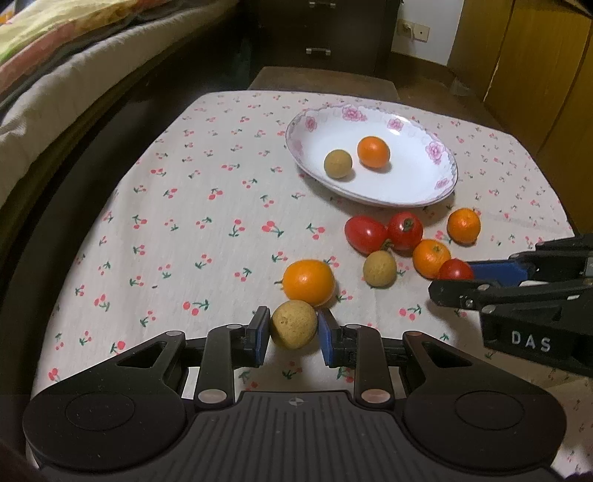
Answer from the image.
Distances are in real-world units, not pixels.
A straight line from the spot at 400,283 to the spot at 519,333 would be 124 mm long.
Seen from the camera, the spot at 519,333 lies at a depth of 86 mm.
The segment joining the spot at 456,231 and the spot at 276,103 has a length of 304 mm.
The distance from the camera to the spot at 414,254 is 210 mm.
